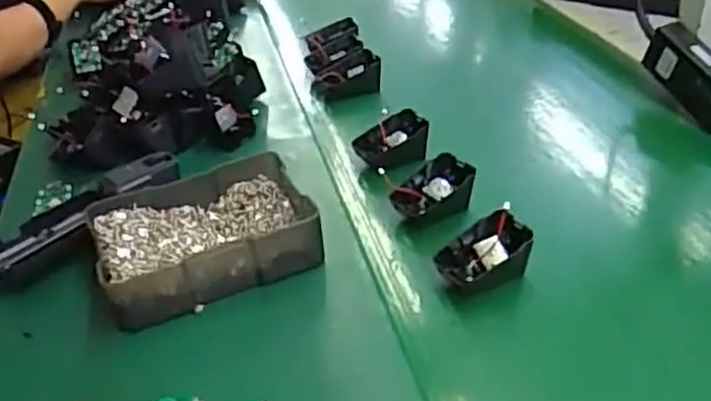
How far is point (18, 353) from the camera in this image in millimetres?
498

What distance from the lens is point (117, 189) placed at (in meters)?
0.582

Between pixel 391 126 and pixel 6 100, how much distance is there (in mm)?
672

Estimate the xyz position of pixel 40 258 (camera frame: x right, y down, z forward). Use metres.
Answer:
(-0.252, 0.047, 0.571)

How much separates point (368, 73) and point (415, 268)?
0.981 ft

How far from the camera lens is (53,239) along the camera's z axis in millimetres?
587

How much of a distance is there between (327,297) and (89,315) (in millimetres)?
174

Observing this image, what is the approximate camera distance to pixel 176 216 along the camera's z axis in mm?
583

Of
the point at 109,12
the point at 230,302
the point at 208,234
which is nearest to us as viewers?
the point at 230,302

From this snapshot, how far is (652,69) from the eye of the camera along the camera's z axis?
0.749 metres

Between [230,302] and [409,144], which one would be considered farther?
[409,144]

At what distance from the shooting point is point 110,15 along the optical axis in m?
1.010

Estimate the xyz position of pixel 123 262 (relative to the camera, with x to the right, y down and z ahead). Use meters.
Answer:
(-0.168, 0.045, 0.517)

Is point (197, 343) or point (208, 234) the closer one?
point (197, 343)

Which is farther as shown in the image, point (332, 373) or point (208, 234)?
point (208, 234)

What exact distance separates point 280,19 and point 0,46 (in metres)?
0.526

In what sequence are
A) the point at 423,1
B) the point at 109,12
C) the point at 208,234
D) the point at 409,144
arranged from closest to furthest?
1. the point at 208,234
2. the point at 409,144
3. the point at 109,12
4. the point at 423,1

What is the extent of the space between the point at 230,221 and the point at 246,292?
0.084 meters

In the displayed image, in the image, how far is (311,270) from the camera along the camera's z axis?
1.765ft

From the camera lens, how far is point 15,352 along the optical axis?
0.498 meters

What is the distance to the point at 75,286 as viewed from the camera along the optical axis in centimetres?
55.2

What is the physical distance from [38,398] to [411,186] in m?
0.325

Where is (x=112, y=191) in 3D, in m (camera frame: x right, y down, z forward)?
(-0.200, -0.008, 0.587)
